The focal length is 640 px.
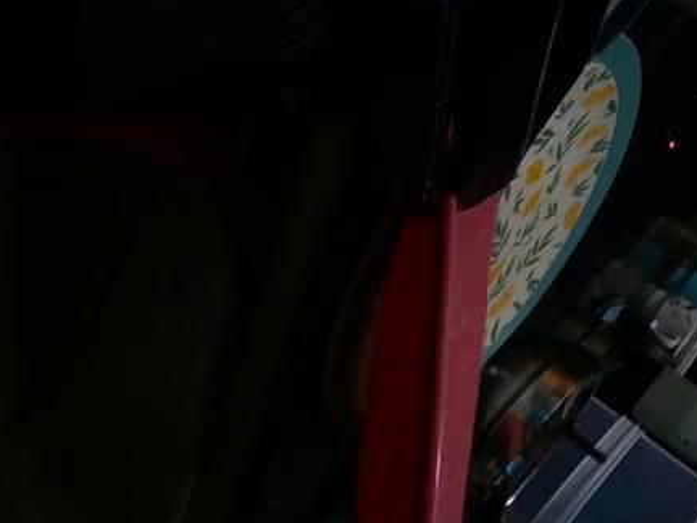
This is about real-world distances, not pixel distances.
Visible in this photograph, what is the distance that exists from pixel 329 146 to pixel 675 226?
774mm

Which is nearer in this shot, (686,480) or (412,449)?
(412,449)

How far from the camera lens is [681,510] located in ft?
1.742

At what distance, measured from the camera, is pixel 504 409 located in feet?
1.365

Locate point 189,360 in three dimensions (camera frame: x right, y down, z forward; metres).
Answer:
(-0.073, 0.046, 0.295)

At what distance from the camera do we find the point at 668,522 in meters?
0.526

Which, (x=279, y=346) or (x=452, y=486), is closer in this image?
(x=452, y=486)

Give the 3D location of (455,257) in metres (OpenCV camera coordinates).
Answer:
(0.016, -0.001, 0.096)

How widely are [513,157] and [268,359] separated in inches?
8.06

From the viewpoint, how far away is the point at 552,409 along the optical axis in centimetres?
42.0

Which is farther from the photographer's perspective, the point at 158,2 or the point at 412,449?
the point at 158,2

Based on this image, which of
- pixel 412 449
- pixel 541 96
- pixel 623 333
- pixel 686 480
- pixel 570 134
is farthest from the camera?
pixel 623 333

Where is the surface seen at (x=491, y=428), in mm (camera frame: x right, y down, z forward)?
(93, 110, 408)

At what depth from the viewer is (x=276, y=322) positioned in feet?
0.856

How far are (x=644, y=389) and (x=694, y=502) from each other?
241mm

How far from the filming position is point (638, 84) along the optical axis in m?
0.297

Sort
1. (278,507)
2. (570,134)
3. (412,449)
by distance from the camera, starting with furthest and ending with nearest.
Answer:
(278,507), (570,134), (412,449)

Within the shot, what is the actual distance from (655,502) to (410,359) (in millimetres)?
551

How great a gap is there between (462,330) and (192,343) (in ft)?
0.686

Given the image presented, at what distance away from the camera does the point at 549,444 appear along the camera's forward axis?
0.426 metres

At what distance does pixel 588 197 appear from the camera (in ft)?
1.156

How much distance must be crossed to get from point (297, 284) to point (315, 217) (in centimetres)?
3.2

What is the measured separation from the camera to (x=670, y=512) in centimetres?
53.3
